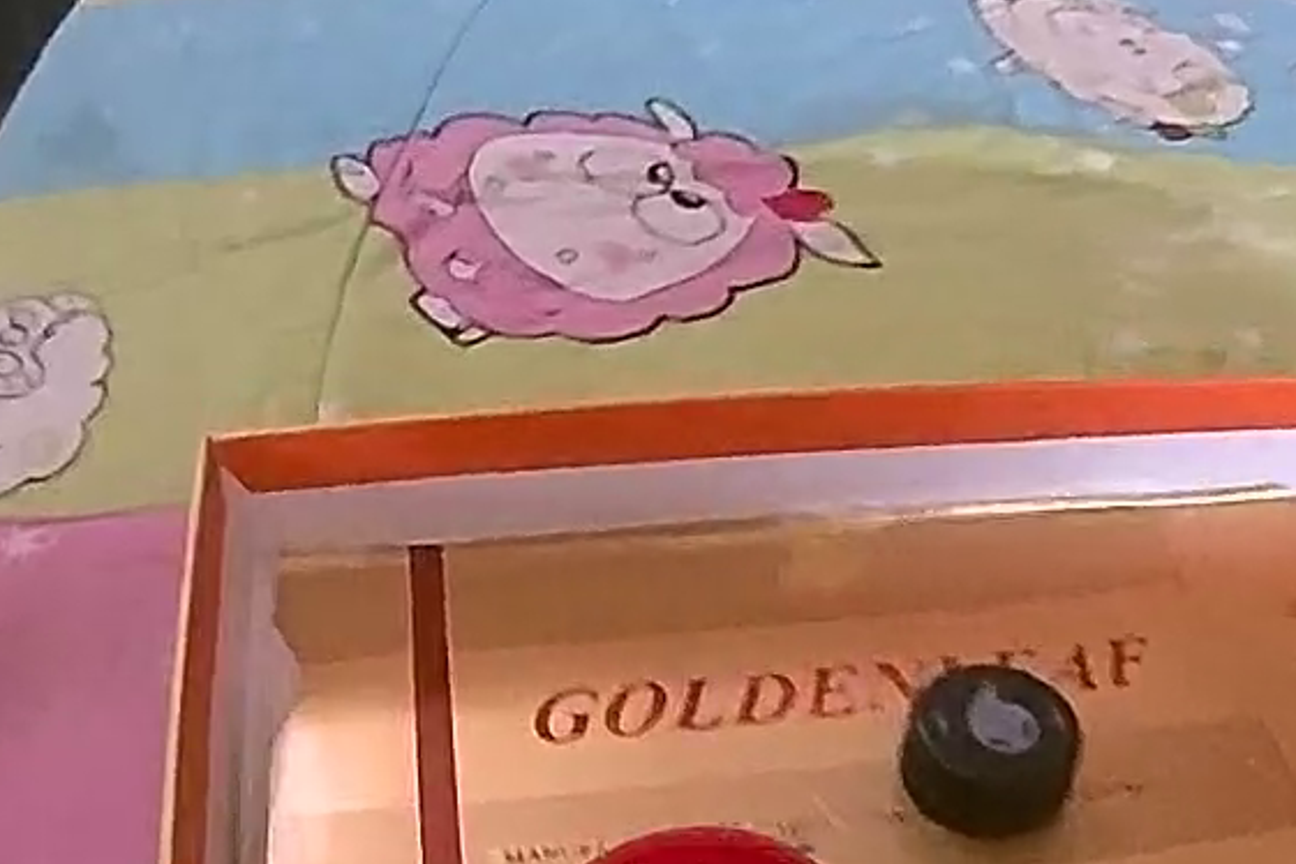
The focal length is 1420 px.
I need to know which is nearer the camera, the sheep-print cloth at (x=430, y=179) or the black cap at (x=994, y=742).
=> The black cap.
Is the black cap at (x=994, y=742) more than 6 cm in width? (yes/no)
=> No.
